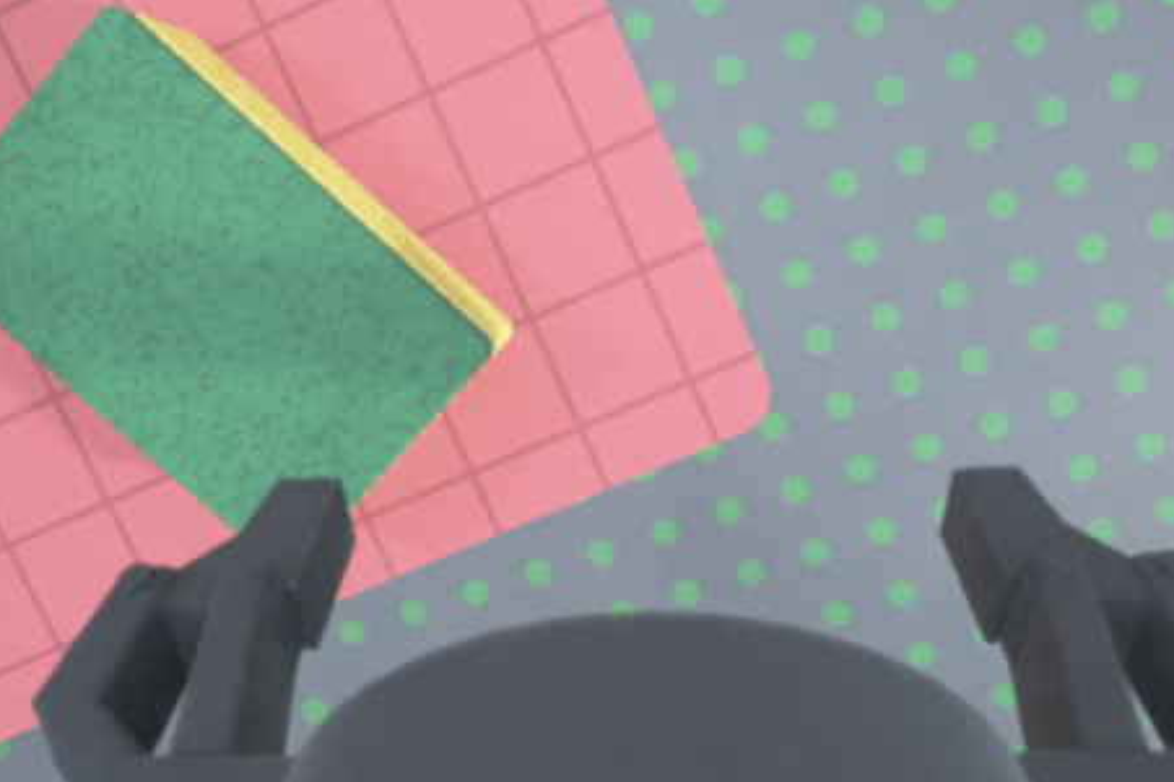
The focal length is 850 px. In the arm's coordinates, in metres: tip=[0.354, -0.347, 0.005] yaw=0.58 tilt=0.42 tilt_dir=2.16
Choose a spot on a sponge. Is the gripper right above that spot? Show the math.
Sponge: at (206, 274)
Where the gripper would land: (643, 407)
Error right in the image ≈ -0.089 m
Error up in the image ≈ 0.037 m
Image right, in the arm's axes = (cos(yaw), sin(yaw)) = (cos(0.58), sin(0.58)) = (0.836, 0.548)
Image up, in the arm's axes = (-sin(yaw), cos(yaw)) = (-0.548, 0.836)
Move = error right · image right + error up · image up = -0.089 · (0.836, 0.548) + 0.037 · (-0.548, 0.836) = (-0.095, -0.018) m
Target = tip + move = (0.354, -0.347) + (-0.095, -0.018) = (0.259, -0.365) m
Distance to move = √((-0.095)² + (-0.018)²) = 0.097 m
Lined up (within 0.02 m)? 0.097 ≥ 0.02, so no
